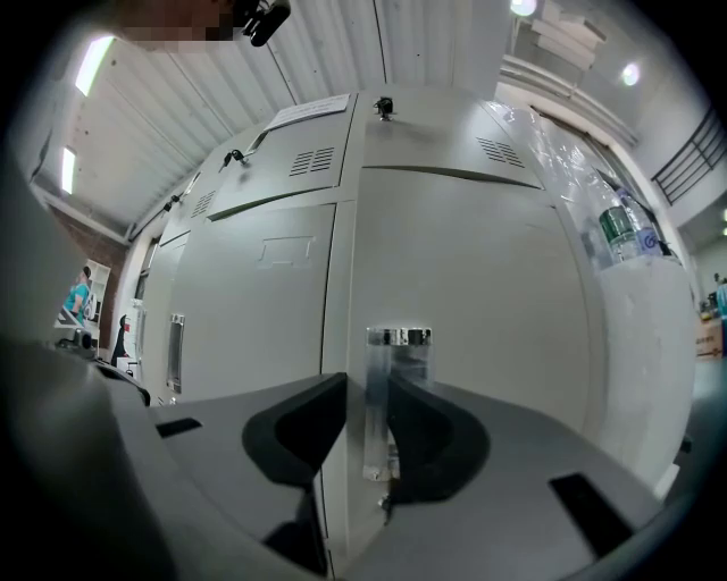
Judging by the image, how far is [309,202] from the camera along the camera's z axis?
201 mm

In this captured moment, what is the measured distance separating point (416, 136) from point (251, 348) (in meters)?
0.34

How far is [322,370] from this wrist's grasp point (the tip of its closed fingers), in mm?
53

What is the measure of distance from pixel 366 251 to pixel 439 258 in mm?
67

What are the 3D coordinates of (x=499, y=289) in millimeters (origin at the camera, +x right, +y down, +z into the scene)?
(119, -1, 132)

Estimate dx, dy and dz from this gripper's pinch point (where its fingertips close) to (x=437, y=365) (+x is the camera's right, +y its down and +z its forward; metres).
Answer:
(0.063, 0.006, 0.016)

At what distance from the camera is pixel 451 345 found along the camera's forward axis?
0.13 m

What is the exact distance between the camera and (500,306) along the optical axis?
5.02 inches

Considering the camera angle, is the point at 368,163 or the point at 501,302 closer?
the point at 501,302

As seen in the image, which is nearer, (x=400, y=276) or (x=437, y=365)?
(x=437, y=365)

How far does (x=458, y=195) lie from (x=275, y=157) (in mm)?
318

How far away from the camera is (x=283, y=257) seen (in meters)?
0.18

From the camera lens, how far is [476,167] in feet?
0.55

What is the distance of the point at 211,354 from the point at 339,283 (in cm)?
17.9

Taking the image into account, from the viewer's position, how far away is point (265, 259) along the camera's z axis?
0.18 meters

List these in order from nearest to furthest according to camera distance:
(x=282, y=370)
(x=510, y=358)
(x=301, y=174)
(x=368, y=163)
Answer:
(x=510, y=358) → (x=282, y=370) → (x=368, y=163) → (x=301, y=174)

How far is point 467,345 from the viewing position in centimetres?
12.4

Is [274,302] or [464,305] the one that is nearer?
[464,305]

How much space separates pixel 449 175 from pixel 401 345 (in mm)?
203

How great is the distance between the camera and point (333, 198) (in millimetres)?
197

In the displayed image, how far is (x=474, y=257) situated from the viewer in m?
0.14

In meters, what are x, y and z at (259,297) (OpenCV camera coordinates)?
(-0.116, 0.008, 0.169)

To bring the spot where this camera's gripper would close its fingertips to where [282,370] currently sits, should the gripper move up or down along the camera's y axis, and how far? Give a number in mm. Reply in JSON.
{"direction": "down", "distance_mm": 23}

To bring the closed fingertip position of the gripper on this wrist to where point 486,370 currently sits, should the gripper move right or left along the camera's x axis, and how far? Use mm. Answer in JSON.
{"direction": "right", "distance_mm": 105}

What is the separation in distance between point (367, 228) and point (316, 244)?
5.9 cm

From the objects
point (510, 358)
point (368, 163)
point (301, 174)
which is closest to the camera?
point (510, 358)

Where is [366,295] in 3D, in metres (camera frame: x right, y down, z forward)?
(0.000, 0.004, 0.147)
